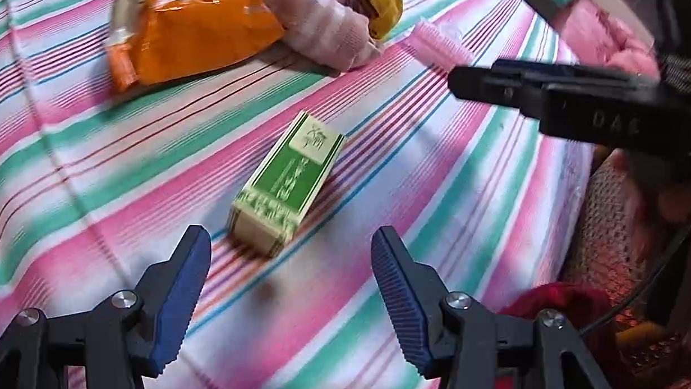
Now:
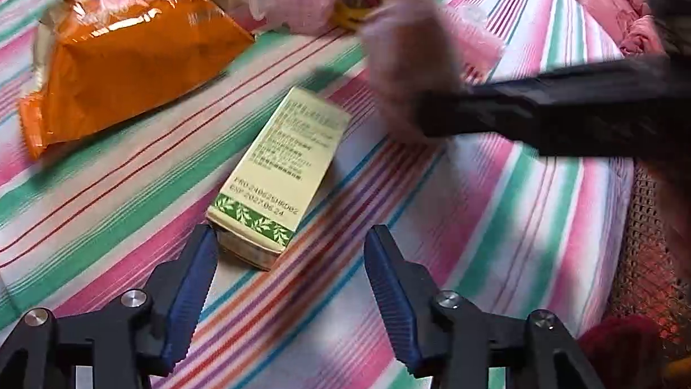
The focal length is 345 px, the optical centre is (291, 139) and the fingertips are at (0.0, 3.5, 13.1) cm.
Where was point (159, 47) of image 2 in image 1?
[220, 26]
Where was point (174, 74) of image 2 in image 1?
[227, 48]
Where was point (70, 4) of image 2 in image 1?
out of view
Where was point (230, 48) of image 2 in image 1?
[267, 35]
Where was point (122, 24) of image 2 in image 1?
[199, 4]
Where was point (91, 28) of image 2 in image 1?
[177, 2]
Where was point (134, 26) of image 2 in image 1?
[207, 7]
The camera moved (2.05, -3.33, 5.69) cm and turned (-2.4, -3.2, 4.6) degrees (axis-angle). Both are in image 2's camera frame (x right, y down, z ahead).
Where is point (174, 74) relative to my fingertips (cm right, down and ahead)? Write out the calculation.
Match in image 1: (227, 48)
Lens distortion: small
Without the rotation = (227, 48) rotated by (2.4, 3.2, -4.6) degrees = (238, 38)
Shift in x = 238 - 174 = 64 px
Pixels from centre = 238 - 291 = -53 px
Depth = (focal length · move right - pixels from centre · move ahead) / shift = (345 · 2.05 - (-53) · 5.69) / 64 = (707.25 - (-301.57)) / 64 = 1008.82 / 64 = 15.8 cm
Right of the camera ≈ -5.6 cm
Down from the camera ≈ -3.1 cm
Offset = (right, down, depth) - fingertips = (-5.6, -3.1, 15.8) - (0.0, 3.5, 13.1) = (-5.6, -6.6, 2.7) cm
Between the fingers? no
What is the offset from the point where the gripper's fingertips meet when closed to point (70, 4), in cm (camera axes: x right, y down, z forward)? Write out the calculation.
Match in image 1: out of view, so can't triangulate
Depth ≈ 12.2 cm
Right of the camera ≈ -9.8 cm
Down from the camera ≈ -6.0 cm
Offset = (right, down, depth) - fingertips = (-9.8, -6.0, 12.2) - (0.0, 3.5, 13.1) = (-9.8, -9.5, -0.9) cm
Between the fingers? no
